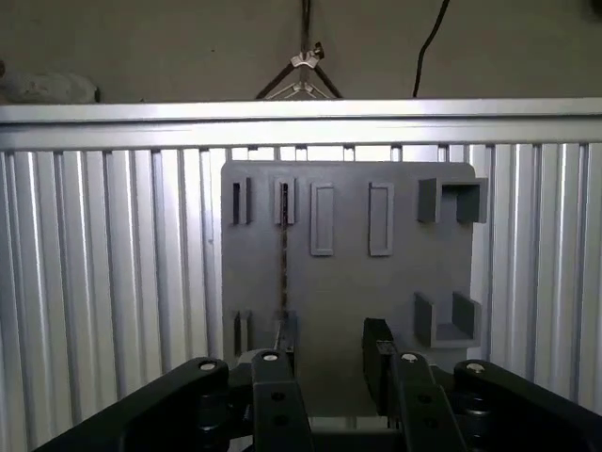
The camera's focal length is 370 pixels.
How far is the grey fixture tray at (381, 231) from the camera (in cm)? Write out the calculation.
True size ≈ 21.5 cm
Opposite edges: (354, 162), (354, 414)
Size in pixels = 414 - 162 = 252 px
Depth = focal length · true size / size in pixels = 370 · 21.5 / 252 = 31.6 cm
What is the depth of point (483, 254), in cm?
31.5
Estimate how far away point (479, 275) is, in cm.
31.6
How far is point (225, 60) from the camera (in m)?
1.040
